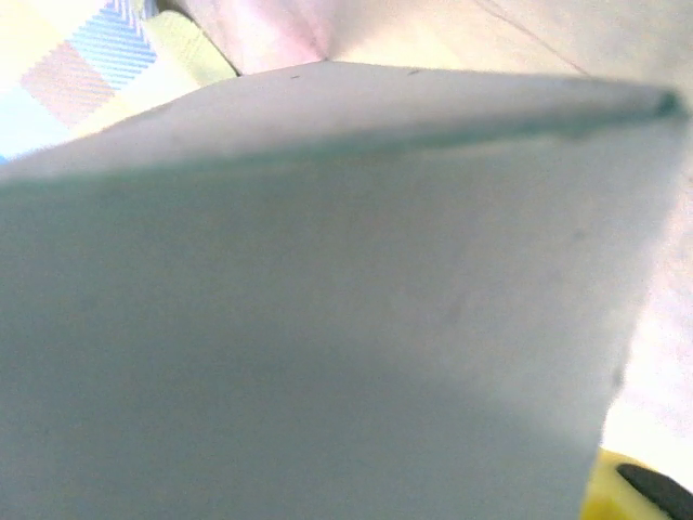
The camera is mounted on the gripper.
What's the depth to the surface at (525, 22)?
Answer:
0.07 m
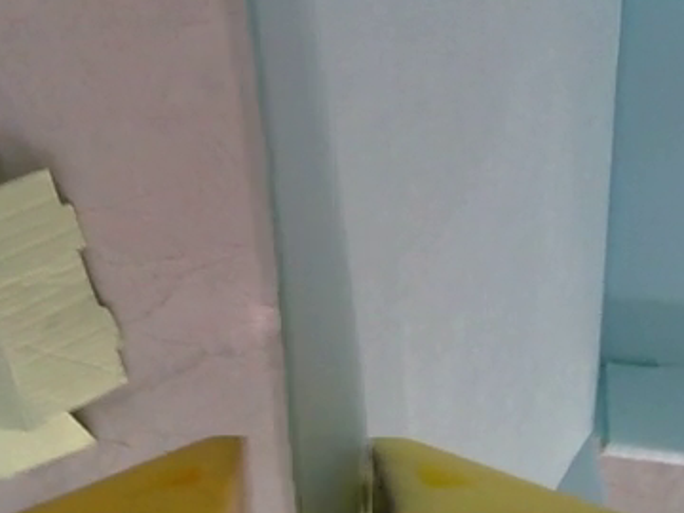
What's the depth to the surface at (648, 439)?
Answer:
0.24 m
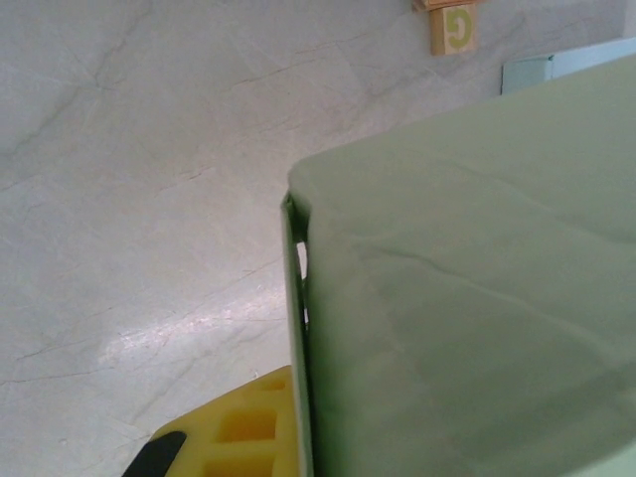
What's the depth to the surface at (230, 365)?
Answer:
0.30 m
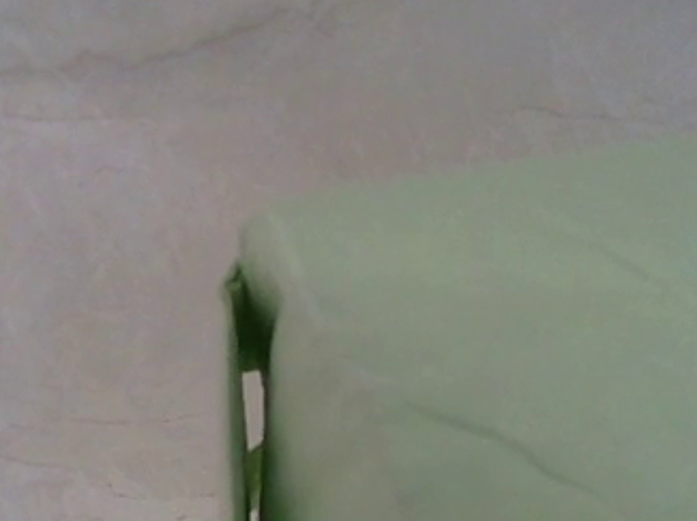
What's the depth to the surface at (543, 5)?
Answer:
0.29 m
